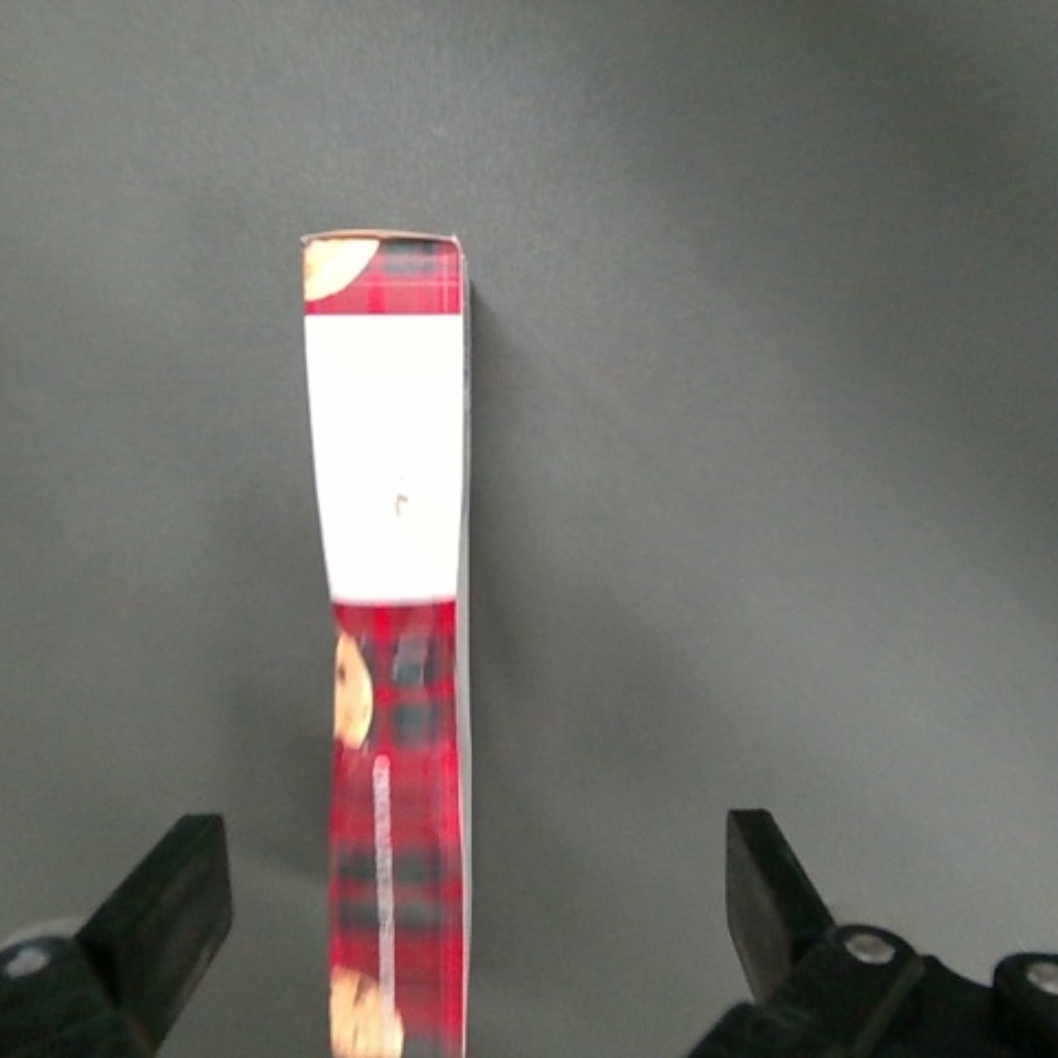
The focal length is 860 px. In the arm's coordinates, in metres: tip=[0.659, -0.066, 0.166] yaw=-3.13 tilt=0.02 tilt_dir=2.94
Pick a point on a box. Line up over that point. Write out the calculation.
Box: at (391, 463)
Going straight down, the gripper lands at: (488, 612)
Gap right in the image ~ -0.022 m
Gap up in the image ~ 0.061 m
Image right, in the arm's axes = (cos(yaw), sin(yaw)) = (cos(-3.13), sin(-3.13)) = (-1.000, -0.012)
Image up, in the arm's axes = (-sin(yaw), cos(yaw)) = (0.012, -1.000)
Move = gap right * image right + gap up * image up = -0.022 * (-1.000, -0.012) + 0.061 * (0.012, -1.000) = (0.023, -0.061) m
Goal = tip + move = (0.659, -0.066) + (0.023, -0.061) = (0.682, -0.127) m
Distance to move = sqrt(0.023**2 + (-0.061)**2) = 0.065 m
Lined up already (within 0.02 m)? 0.065 >= 0.02, so no
